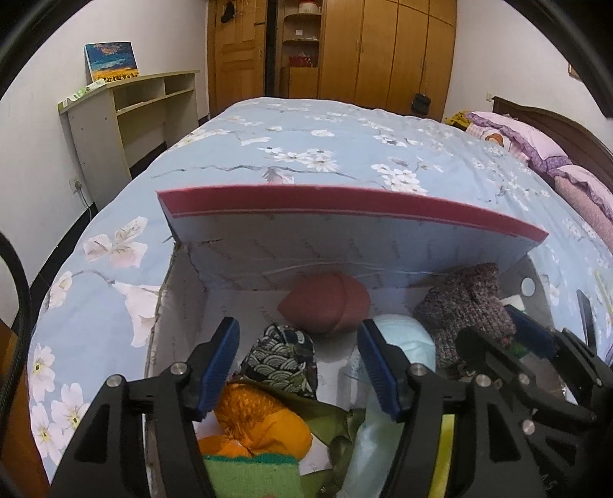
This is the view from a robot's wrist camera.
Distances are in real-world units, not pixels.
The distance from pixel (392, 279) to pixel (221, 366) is 13.4 centimeters.
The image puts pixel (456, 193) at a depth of 32.9 centimeters.
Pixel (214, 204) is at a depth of 10.2 centimeters.
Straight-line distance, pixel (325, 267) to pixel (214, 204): 8.1 centimeters.
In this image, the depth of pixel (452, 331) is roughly 12.4 centimeters.
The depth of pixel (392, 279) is 16.7 centimeters.
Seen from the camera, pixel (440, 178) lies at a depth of 36.7 centimeters.
